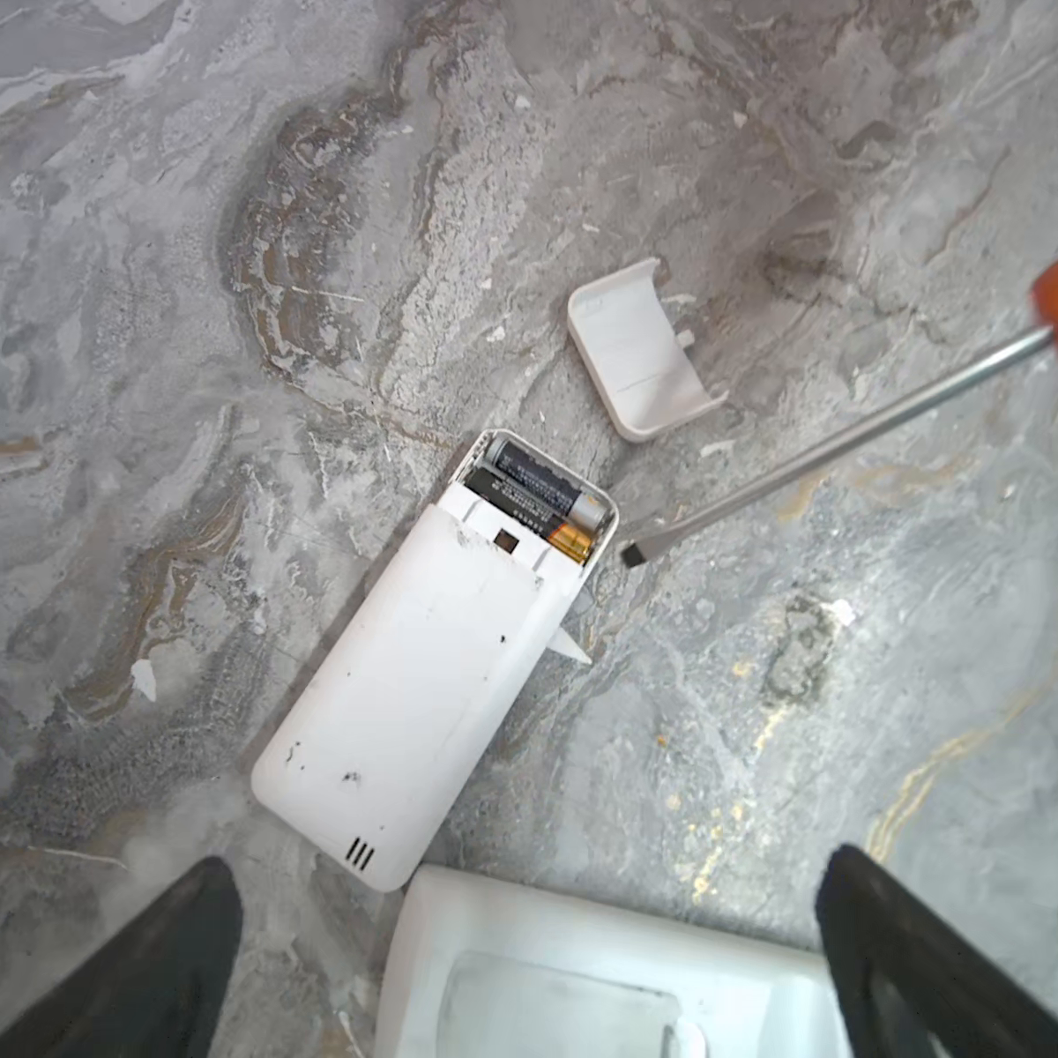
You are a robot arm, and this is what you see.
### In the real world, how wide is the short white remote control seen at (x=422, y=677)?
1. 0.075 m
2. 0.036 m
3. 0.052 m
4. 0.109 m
3. 0.052 m

